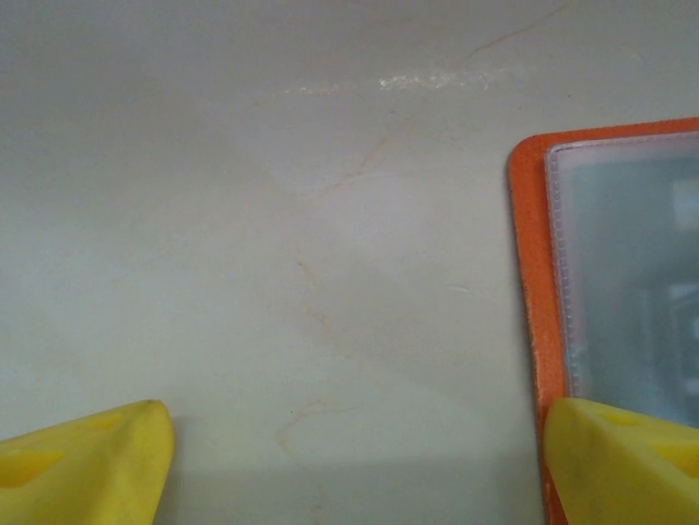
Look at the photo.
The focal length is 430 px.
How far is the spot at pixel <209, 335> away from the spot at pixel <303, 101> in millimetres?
61 millimeters
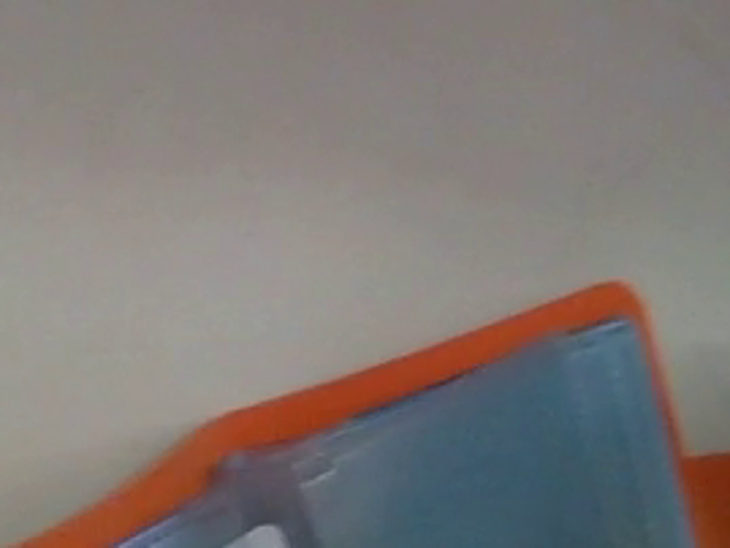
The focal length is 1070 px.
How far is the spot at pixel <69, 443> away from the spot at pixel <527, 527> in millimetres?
62 millimeters
